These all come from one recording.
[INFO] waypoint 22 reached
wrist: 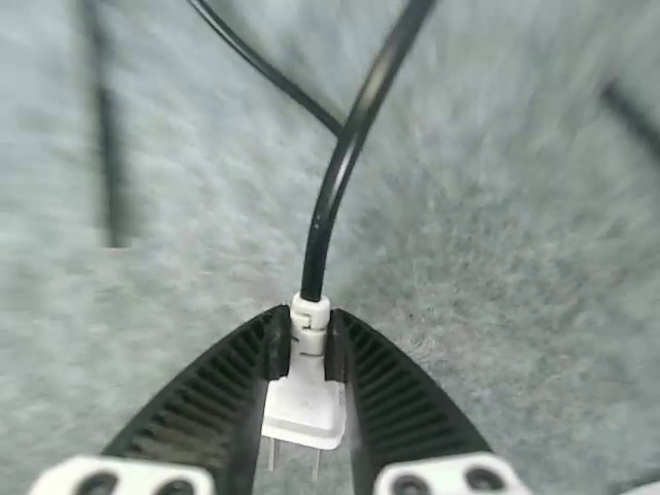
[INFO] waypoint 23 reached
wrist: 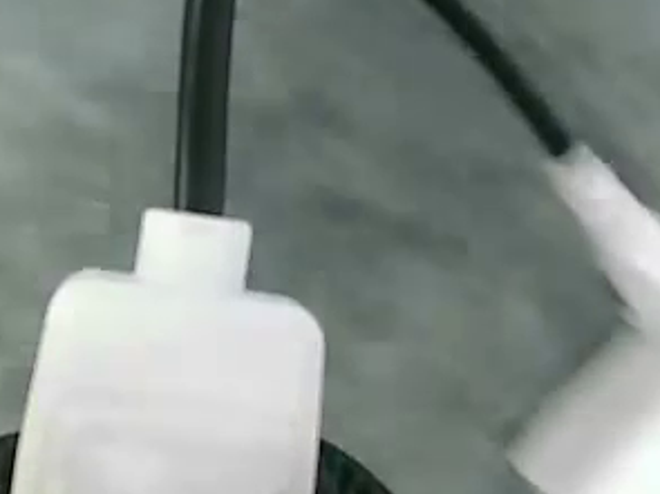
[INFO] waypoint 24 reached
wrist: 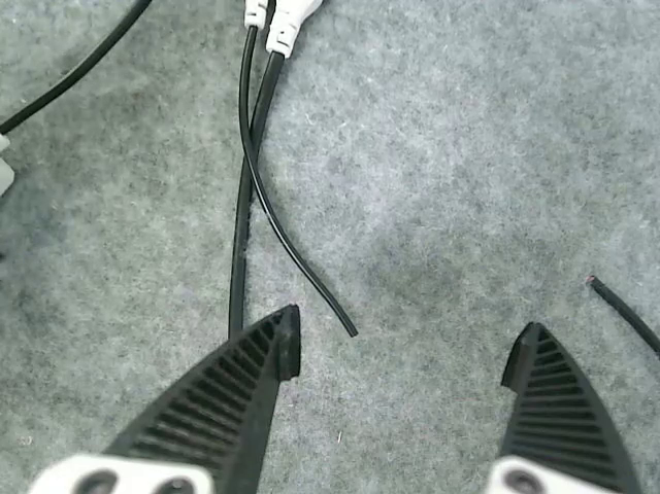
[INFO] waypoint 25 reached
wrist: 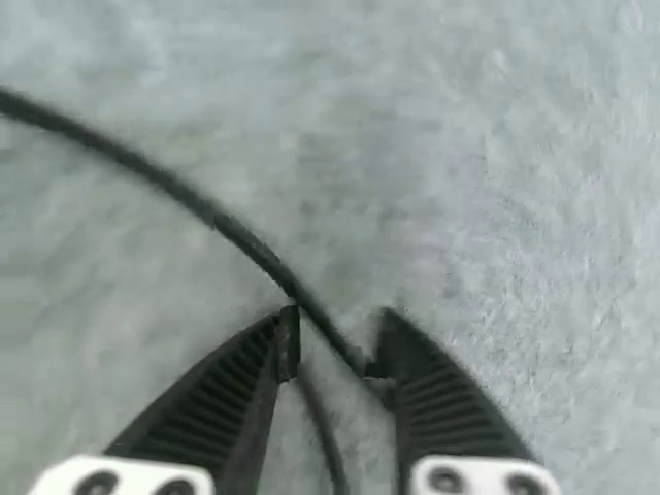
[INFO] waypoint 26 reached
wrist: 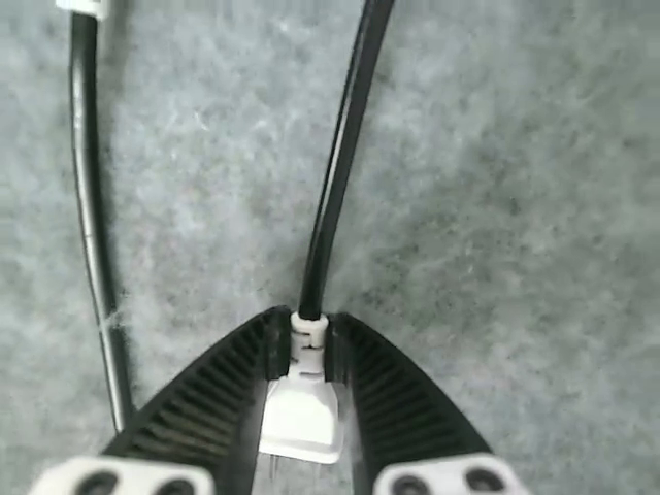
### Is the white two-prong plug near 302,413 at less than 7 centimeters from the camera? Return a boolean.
false

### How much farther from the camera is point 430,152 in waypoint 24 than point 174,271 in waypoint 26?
6.7 centimeters

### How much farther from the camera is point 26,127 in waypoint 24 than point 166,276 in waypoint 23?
7.0 centimeters

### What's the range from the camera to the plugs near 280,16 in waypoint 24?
about 18.2 centimeters

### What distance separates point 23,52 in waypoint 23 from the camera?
about 17.1 centimeters

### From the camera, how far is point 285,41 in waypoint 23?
about 18.1 centimeters

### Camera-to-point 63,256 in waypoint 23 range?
about 17.6 centimeters

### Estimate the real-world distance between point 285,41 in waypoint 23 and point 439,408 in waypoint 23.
about 7.4 centimeters

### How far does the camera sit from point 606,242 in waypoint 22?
about 16.6 centimeters

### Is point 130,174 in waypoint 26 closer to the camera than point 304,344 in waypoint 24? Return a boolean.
true

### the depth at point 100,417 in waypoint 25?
about 11.3 centimeters

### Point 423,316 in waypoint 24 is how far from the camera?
about 18.9 centimeters

